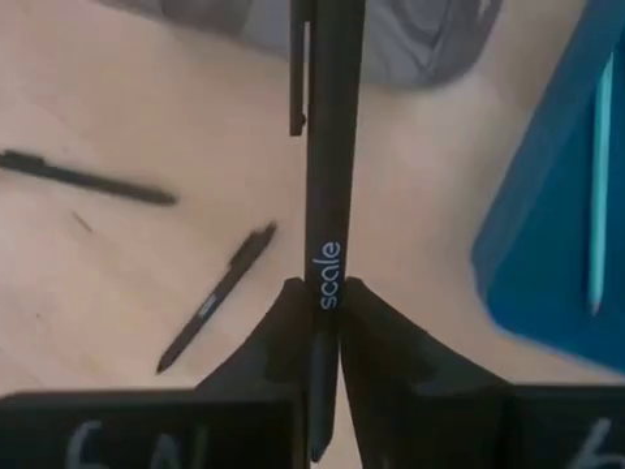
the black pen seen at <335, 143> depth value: 0.084 m.
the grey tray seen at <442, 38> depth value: 0.248 m.
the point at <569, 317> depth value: 0.273 m.
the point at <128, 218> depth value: 0.294 m.
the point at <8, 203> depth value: 0.302 m.
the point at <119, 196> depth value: 0.291 m.
